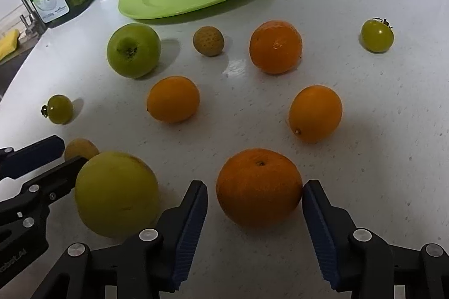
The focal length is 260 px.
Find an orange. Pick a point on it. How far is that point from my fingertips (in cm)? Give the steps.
Where the fingertips would meet: pixel (256, 187), depth ~ 12.9 cm
Orange: pixel (259, 187), depth ~ 10.8 cm
Forward = object depth - fingertip depth = 10.8 - 12.9 = -2.1 cm
Right of the fingertips ~ 0.1 cm
Down from the fingertips ~ -0.6 cm
Distance = sqrt(forward**2 + right**2 + down**2) = sqrt((-2.1)**2 + 0.1**2 + (-0.6)**2) = 2.2 cm
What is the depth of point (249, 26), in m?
0.24
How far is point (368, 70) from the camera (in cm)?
19.3
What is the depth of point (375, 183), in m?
0.14
